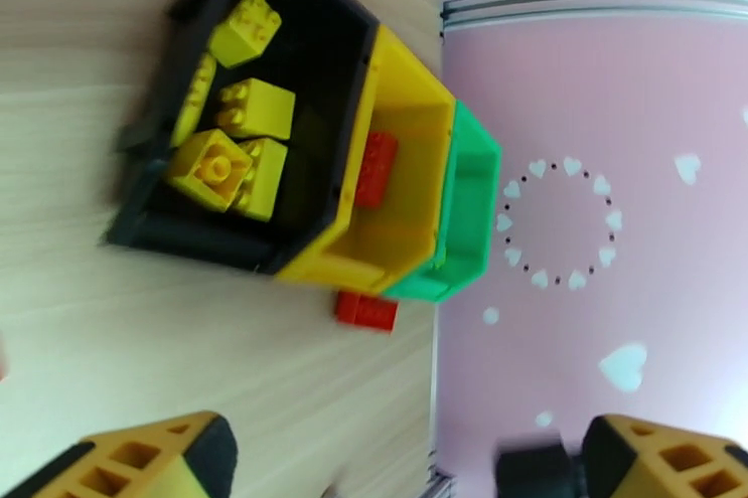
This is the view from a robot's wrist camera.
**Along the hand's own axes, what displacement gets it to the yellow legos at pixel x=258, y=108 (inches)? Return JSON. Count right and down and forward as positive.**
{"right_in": -3.6, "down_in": -1.7, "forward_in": 7.6}

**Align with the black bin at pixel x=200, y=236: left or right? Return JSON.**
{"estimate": "left"}

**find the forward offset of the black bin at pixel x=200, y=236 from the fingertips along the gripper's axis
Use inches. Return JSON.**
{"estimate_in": 5.1}

